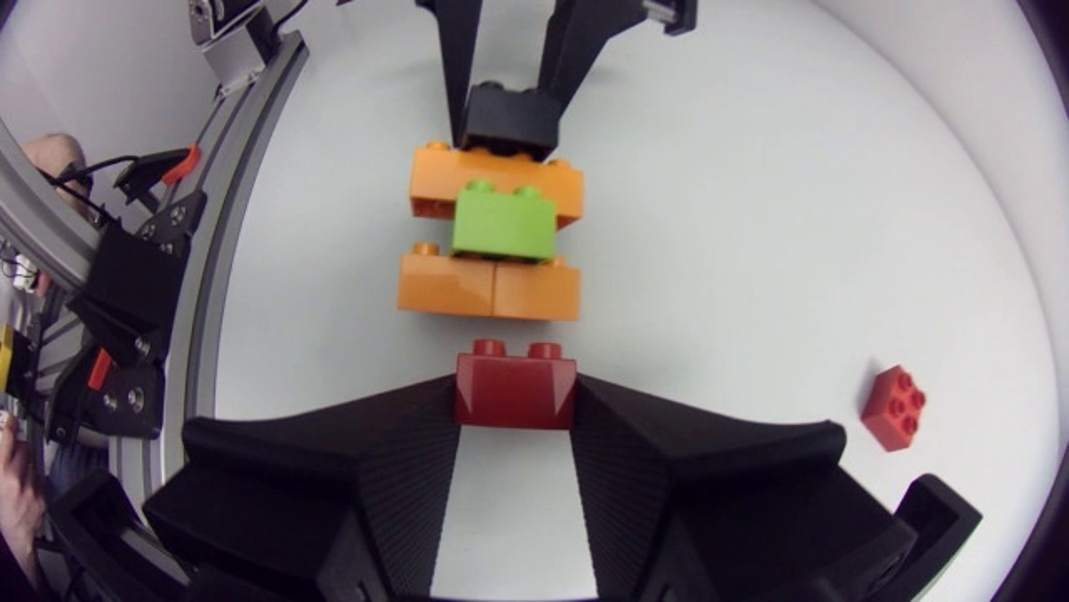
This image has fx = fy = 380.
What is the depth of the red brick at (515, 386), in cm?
11.1
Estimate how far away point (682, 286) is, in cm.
16.7
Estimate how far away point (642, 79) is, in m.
0.25
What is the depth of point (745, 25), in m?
0.31
